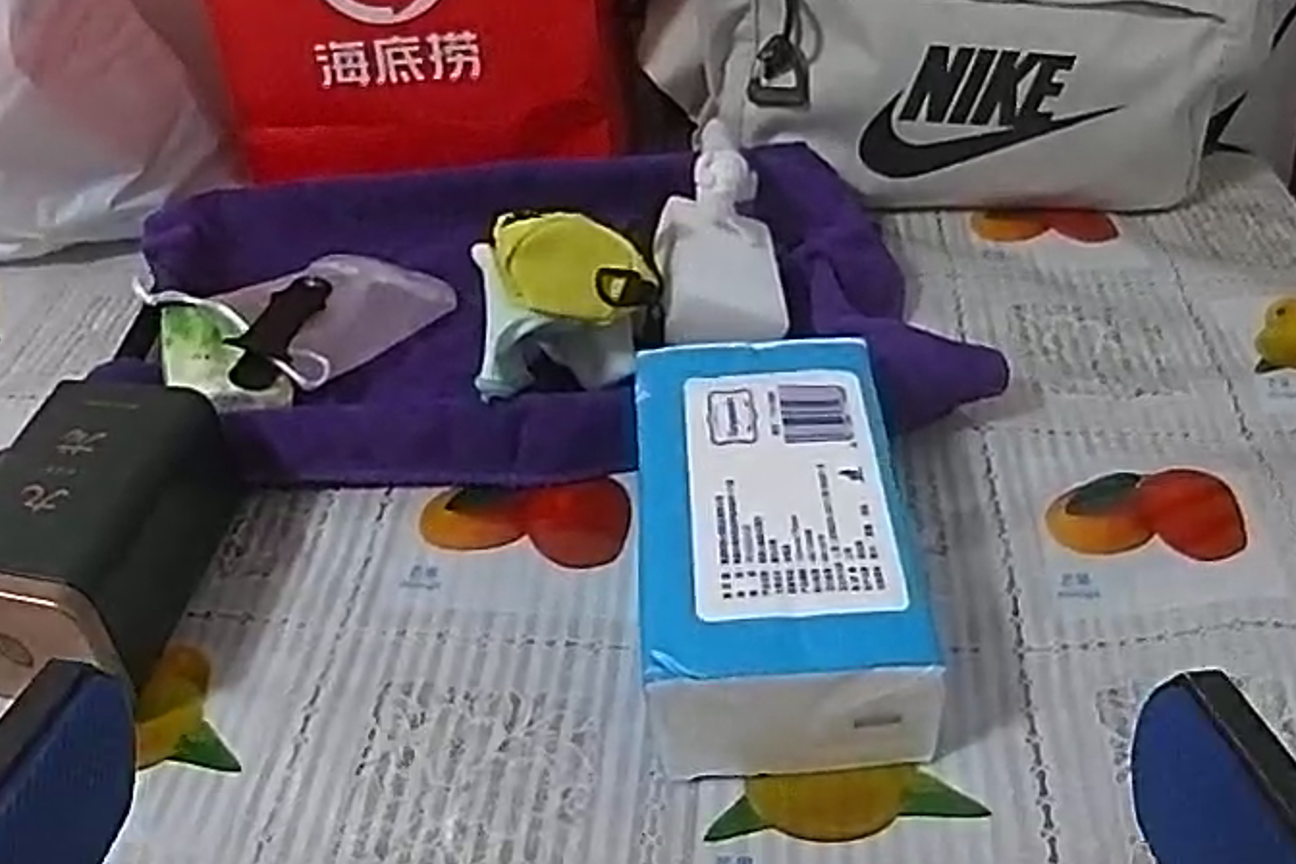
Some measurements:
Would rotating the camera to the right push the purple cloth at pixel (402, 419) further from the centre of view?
yes
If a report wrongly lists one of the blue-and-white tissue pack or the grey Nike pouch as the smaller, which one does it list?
the grey Nike pouch
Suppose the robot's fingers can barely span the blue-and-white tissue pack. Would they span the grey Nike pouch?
no
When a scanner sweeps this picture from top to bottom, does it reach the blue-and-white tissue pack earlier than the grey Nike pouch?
no
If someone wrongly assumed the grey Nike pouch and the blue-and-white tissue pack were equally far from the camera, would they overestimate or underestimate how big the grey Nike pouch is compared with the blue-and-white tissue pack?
underestimate
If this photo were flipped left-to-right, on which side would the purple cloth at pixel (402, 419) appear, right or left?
right
